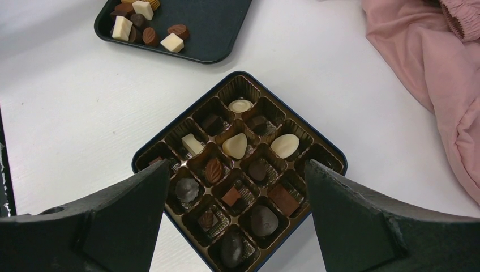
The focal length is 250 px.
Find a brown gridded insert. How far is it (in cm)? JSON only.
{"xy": [240, 88], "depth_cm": 32.7}
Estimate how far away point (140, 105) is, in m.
0.368
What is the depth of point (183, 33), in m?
0.396
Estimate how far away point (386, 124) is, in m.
0.335
